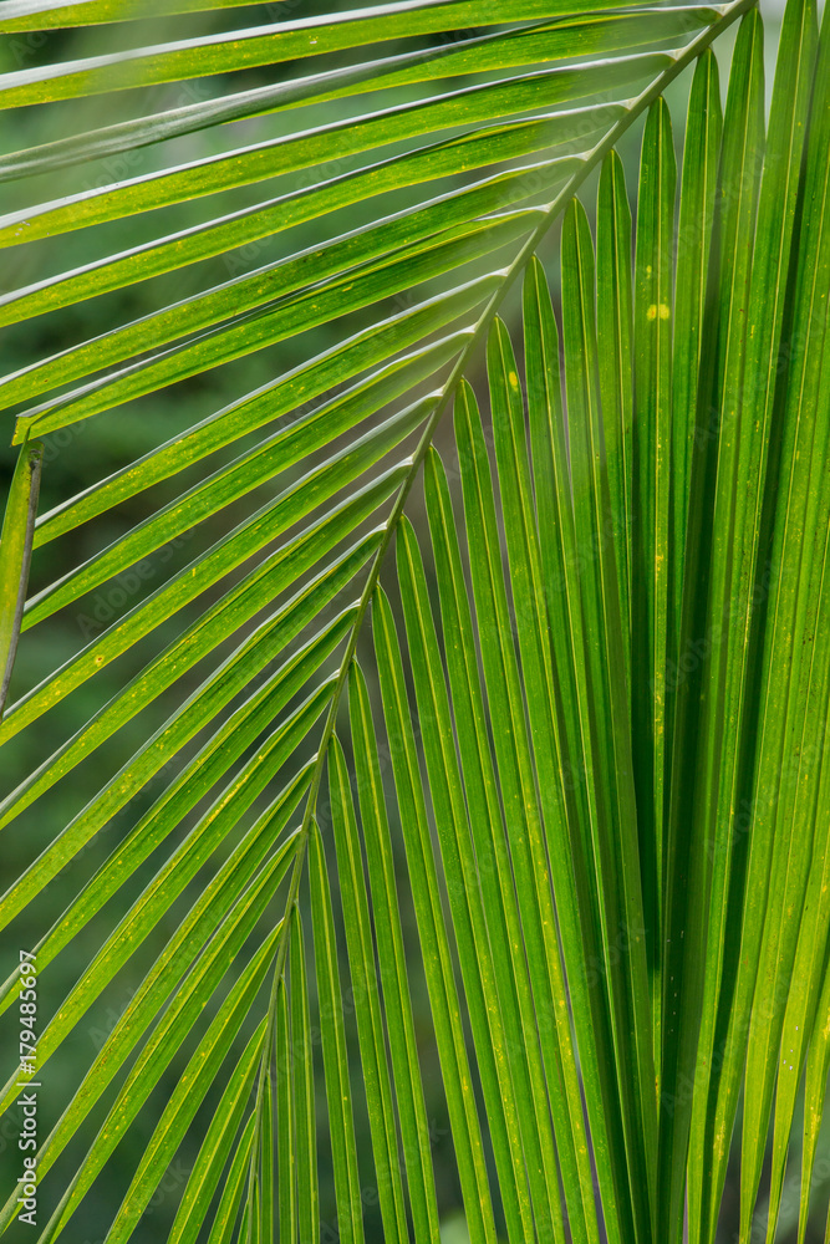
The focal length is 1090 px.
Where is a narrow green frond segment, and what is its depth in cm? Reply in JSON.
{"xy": [653, 518], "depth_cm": 46.3}
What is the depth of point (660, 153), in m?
0.436
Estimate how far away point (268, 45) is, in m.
0.374
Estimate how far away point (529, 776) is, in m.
0.491
